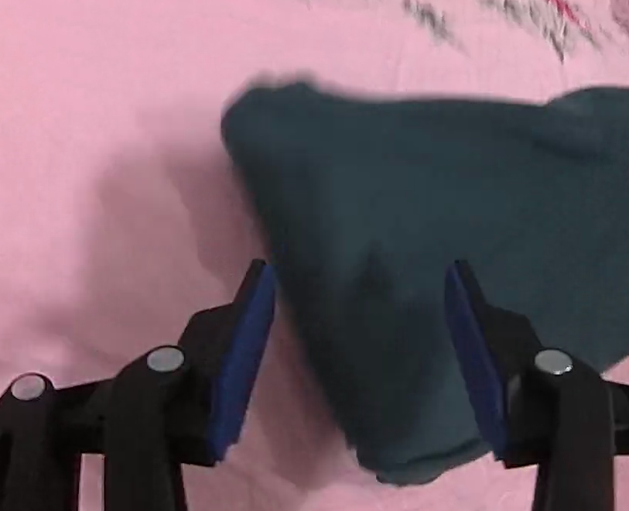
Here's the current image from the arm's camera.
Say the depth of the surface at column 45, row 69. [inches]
approximately 7.9 inches
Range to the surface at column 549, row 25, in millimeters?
approximately 388 millimeters
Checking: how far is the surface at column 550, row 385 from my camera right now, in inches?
approximately 2.9 inches
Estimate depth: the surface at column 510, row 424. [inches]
approximately 2.8 inches
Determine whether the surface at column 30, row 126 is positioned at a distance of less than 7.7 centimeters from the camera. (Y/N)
N
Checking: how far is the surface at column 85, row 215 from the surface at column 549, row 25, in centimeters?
approximately 43.9 centimeters
